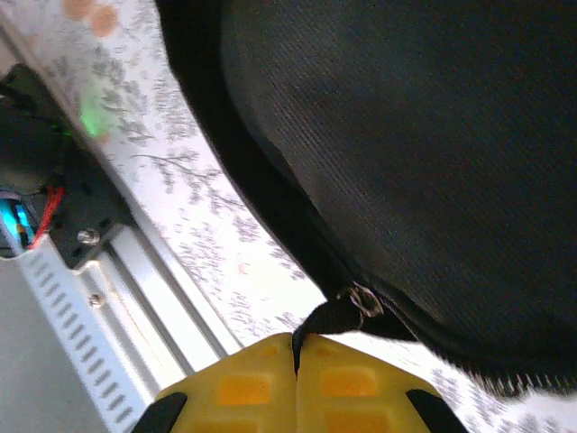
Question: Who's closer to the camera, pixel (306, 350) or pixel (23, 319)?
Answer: pixel (306, 350)

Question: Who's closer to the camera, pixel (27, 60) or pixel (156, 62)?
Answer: pixel (156, 62)

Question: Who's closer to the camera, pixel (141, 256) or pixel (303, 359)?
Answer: pixel (303, 359)

